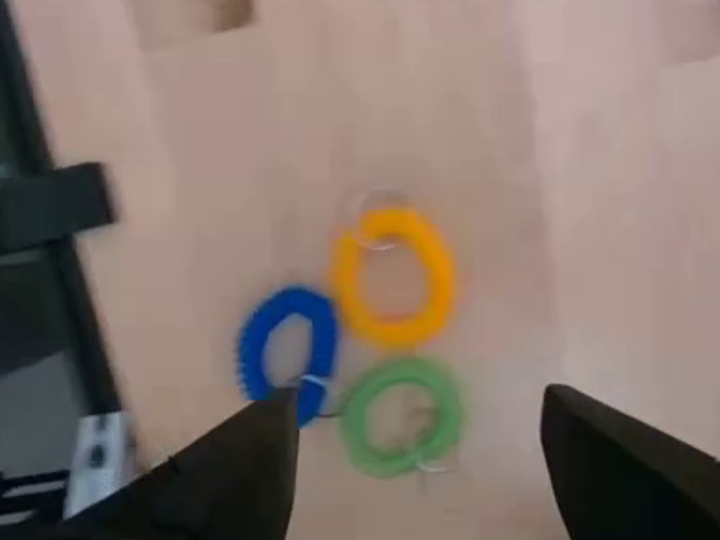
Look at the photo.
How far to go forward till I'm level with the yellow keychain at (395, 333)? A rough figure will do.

~12cm

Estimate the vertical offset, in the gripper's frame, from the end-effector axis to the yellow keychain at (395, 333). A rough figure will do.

4cm down

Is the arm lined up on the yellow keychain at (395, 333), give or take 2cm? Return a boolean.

false

